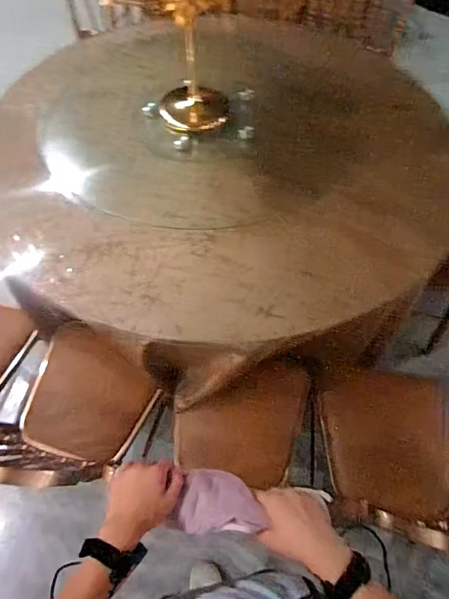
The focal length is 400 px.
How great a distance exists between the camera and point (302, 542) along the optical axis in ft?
1.700

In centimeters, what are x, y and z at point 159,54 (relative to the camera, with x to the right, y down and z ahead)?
(-25.0, -93.9, 152.5)

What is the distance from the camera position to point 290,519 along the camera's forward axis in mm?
545

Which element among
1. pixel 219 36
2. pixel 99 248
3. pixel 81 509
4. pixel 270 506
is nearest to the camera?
pixel 270 506

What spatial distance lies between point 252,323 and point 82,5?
2007 millimetres

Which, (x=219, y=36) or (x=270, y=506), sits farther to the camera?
(x=219, y=36)

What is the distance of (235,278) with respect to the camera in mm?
1001

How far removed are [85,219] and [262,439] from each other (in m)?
0.798

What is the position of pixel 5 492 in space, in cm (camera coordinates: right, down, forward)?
(-34.3, 30.3, 62.5)

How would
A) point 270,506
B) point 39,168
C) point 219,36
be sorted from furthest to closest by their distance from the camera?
1. point 39,168
2. point 219,36
3. point 270,506

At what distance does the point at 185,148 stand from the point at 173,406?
790 mm

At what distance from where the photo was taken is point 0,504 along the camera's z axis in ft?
2.035

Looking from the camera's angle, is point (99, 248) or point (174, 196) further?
point (174, 196)

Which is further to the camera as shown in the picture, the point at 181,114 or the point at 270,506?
the point at 181,114

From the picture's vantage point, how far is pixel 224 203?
1.142 m

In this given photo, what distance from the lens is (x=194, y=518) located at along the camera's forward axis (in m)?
0.575

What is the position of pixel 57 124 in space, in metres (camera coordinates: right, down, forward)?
(-0.566, -0.591, 1.346)

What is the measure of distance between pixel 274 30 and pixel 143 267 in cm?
79.1

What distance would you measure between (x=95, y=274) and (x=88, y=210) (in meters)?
0.276

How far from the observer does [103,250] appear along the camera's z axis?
104.6 cm

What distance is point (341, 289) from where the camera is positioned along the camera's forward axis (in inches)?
40.37

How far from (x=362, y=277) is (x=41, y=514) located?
0.869 m

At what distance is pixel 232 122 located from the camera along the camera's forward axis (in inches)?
50.64
